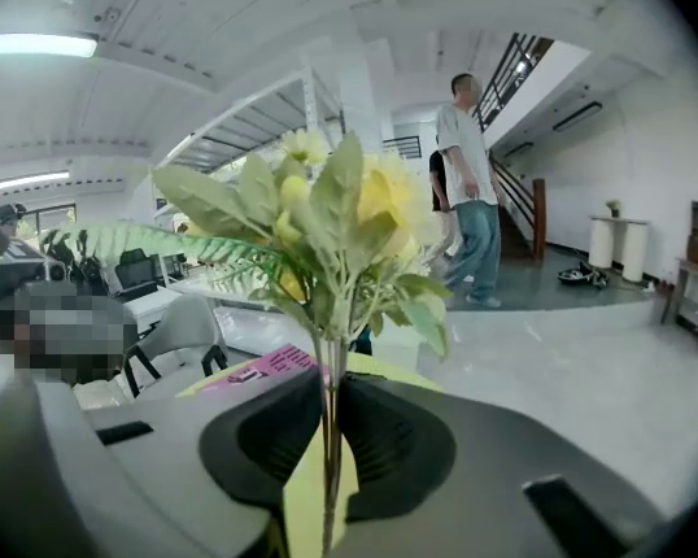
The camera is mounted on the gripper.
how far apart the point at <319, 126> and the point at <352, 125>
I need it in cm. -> ~45.9 centimetres
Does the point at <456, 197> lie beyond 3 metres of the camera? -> no
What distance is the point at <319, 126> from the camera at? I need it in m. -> 0.807 metres or so.
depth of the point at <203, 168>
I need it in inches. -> About 62.4 inches.
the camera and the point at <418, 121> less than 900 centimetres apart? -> yes
